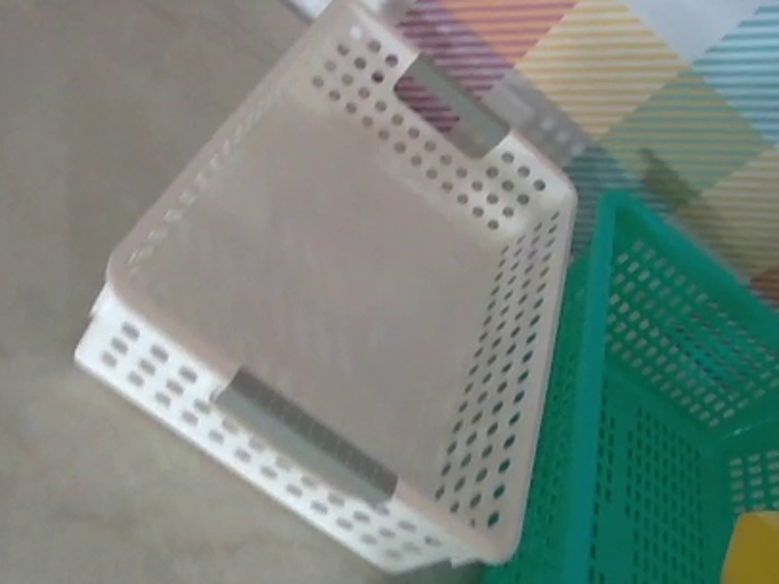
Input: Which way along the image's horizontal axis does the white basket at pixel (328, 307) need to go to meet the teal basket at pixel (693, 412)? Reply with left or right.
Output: right
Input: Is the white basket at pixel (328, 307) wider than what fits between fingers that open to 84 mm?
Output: yes
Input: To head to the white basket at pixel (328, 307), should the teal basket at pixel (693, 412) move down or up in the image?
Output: up
